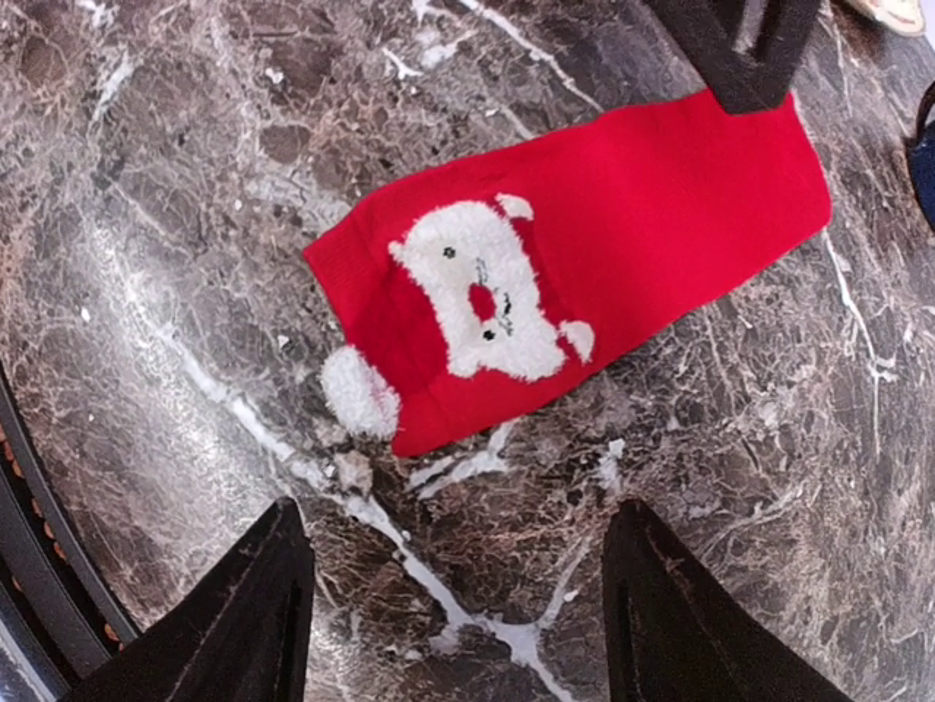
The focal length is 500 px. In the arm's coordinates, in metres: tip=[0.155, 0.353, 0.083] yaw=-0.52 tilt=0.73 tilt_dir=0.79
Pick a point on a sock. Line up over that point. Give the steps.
Sock: pixel (494, 277)
Going straight down, the gripper lands at: (407, 472)
Offset right in the picture ≈ 0.026 m
Offset up in the picture ≈ 0.060 m
Picture right, in the arm's axes = (cos(yaw), sin(yaw)) = (cos(-0.52), sin(-0.52)) = (0.868, -0.497)
Picture up, in the arm's axes = (-sin(yaw), cos(yaw)) = (0.497, 0.868)
Move = offset right × picture right + offset up × picture up = 0.026 × (0.868, -0.497) + 0.060 × (0.497, 0.868) = (0.052, 0.039) m
Goal = tip + move = (0.155, 0.353) + (0.052, 0.039) = (0.207, 0.392) m
Distance to move = √(0.052² + 0.039²) = 0.065 m
Lined up already (within 0.02 m)? 0.065 ≥ 0.02, so no
